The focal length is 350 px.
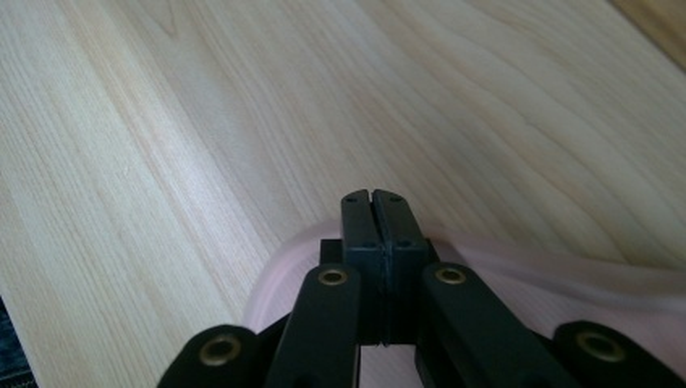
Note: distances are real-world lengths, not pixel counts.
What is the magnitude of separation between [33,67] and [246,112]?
11.6 cm

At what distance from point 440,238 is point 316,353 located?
0.099m

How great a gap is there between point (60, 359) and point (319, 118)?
0.149 metres

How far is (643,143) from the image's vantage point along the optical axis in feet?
0.477

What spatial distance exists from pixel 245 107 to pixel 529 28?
0.446 feet

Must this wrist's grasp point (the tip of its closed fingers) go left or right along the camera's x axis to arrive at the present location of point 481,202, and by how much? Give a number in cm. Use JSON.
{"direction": "right", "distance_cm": 4.9}

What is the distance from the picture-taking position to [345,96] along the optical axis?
0.161m

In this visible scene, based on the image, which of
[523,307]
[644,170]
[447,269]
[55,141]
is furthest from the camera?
[55,141]

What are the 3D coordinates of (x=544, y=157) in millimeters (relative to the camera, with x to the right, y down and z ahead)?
(85, -15, 148)

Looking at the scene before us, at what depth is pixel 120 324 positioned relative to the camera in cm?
14.7

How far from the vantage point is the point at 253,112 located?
162mm

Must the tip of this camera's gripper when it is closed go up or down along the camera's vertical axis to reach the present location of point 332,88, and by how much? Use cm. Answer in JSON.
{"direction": "up", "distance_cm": 5.5}

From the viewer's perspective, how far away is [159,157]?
161 mm

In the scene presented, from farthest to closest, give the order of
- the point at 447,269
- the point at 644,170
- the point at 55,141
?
the point at 55,141, the point at 644,170, the point at 447,269

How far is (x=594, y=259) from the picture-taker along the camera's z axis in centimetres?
13.8

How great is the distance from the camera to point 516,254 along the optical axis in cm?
13.3

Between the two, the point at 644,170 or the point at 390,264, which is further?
the point at 644,170

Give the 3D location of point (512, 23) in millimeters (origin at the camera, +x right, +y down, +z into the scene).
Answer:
(78, -79, 161)

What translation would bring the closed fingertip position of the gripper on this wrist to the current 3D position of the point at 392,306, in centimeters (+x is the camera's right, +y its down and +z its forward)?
(0.2, 1.9, -3.4)

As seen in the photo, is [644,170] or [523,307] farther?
[644,170]

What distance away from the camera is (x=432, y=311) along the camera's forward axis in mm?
65

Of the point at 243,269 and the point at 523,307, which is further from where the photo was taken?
the point at 243,269

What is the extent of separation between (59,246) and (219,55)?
114 millimetres

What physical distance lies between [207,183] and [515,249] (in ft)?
0.434

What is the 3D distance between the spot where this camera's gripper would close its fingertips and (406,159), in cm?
4.9

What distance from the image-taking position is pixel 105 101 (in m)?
0.170

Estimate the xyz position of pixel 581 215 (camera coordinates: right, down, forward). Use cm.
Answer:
(9.7, 0.9, 14.1)
